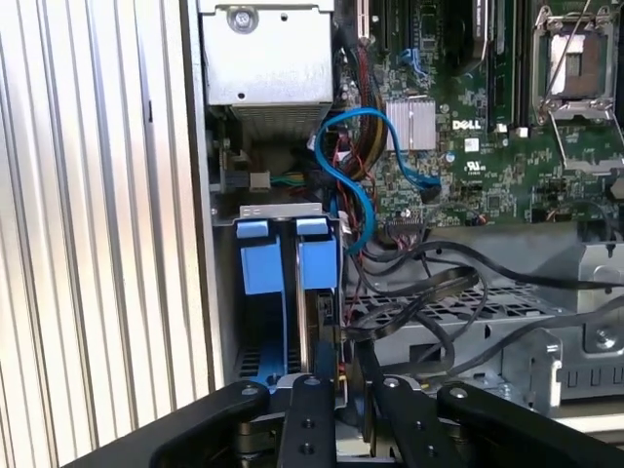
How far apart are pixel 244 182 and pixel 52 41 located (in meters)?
0.248

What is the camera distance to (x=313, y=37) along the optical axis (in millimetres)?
188

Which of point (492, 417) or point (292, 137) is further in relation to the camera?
point (292, 137)

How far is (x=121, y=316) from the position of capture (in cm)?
35.2

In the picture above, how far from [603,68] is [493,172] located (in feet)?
0.455

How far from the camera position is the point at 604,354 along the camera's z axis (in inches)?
11.76

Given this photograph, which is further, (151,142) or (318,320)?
(151,142)

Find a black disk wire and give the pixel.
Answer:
[430,292]

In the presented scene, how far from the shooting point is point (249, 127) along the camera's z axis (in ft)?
0.827

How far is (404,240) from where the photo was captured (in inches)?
13.90

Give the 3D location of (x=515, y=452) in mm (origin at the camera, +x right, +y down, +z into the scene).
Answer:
(46, 48, 86)

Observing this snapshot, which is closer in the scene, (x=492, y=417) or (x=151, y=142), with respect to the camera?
(x=492, y=417)

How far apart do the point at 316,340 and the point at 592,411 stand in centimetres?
23.7

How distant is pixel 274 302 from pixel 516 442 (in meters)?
0.281

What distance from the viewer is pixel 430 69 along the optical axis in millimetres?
339

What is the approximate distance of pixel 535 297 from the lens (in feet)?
1.089

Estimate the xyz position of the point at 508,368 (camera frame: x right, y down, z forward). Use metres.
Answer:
(0.146, 0.095, 0.283)

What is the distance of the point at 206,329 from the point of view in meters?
0.200
